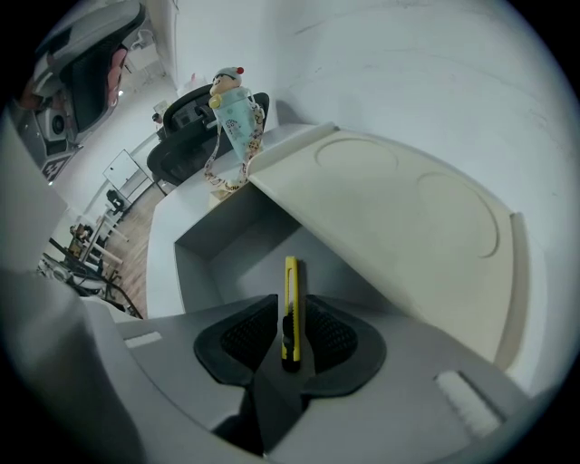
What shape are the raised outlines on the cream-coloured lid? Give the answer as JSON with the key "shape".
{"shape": "round"}
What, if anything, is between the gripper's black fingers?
a yellow utility knife
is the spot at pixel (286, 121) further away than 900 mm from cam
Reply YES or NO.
NO.
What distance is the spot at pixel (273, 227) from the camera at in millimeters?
That's 168 mm.
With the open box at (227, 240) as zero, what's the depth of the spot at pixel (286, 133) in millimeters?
Estimated 232 mm.
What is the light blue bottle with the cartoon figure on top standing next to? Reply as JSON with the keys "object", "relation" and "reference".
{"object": "light blue bottle", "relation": "next to", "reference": "open box"}
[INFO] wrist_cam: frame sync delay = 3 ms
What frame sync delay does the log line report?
3 ms
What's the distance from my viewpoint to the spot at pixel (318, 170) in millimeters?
That's 111 mm.
